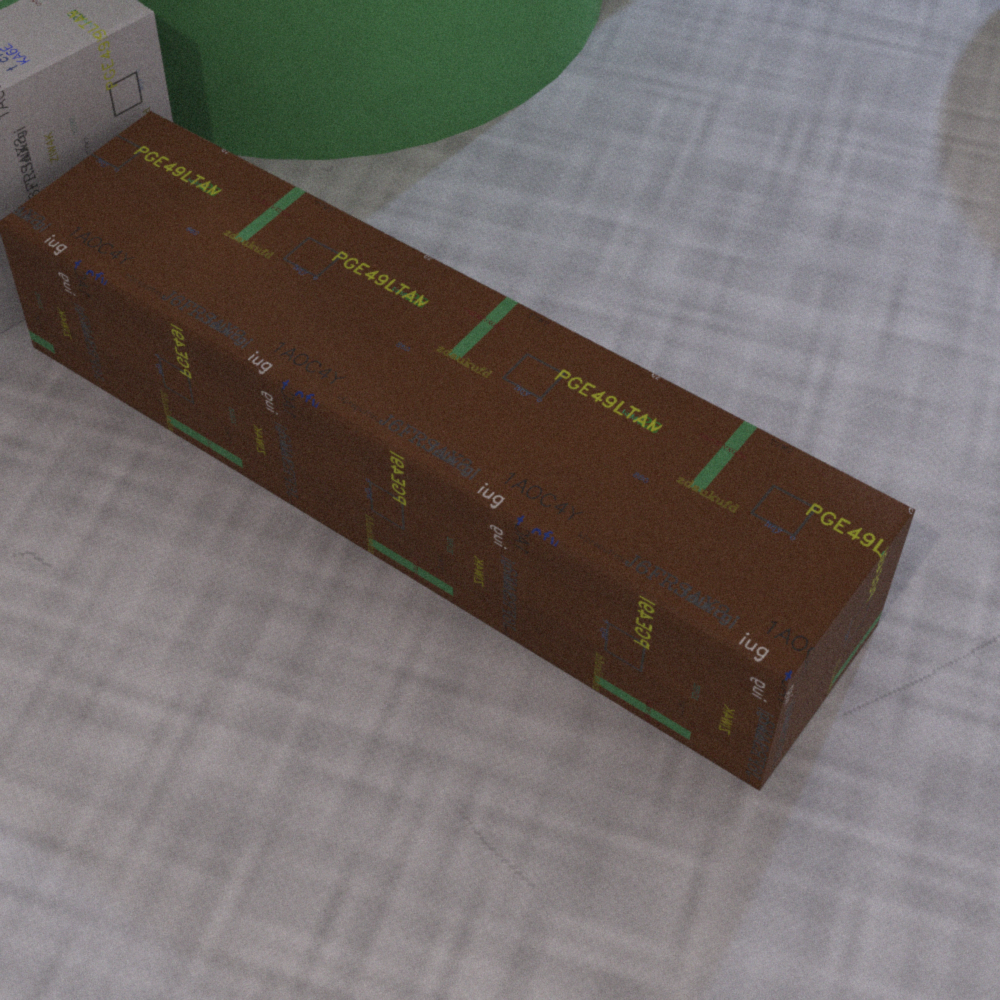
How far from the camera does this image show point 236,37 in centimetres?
40.8

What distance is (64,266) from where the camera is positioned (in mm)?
358

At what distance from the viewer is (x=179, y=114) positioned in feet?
1.42

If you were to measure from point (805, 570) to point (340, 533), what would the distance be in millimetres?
104

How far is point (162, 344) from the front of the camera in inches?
13.93

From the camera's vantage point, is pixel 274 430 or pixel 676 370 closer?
pixel 274 430

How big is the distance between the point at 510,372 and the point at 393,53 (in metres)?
0.12

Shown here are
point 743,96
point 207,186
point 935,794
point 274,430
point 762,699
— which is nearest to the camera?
point 762,699

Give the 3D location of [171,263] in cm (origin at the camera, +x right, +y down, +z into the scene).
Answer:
(-6.9, -5.0, 35.6)

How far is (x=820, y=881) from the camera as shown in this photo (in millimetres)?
313

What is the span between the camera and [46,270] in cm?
36.4

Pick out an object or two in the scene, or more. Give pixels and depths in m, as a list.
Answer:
- box (464,439): 0.326 m

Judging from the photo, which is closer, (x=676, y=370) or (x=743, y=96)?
(x=676, y=370)

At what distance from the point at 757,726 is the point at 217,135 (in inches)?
8.64

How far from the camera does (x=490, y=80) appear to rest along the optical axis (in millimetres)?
438

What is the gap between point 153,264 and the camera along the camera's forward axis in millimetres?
355

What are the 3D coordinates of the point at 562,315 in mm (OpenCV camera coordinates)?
(15, -44, 404)
